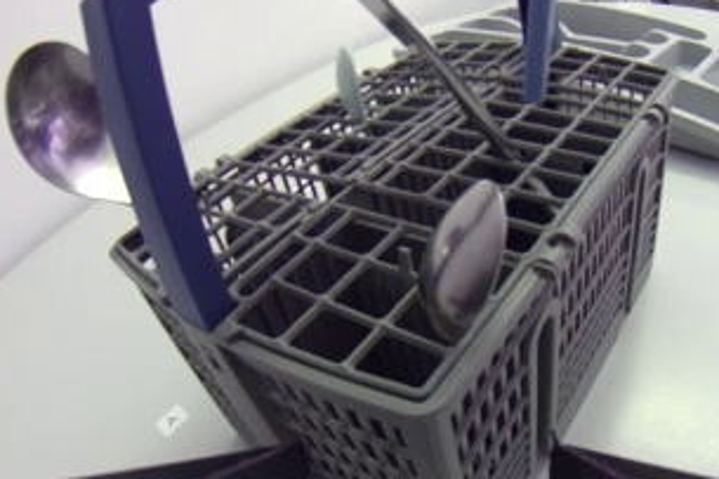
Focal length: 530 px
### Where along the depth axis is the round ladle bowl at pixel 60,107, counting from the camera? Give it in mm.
129mm

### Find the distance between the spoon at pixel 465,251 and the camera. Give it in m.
0.110m

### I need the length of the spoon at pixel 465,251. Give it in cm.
3.3cm

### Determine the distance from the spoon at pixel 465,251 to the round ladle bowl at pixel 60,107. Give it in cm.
13.8cm

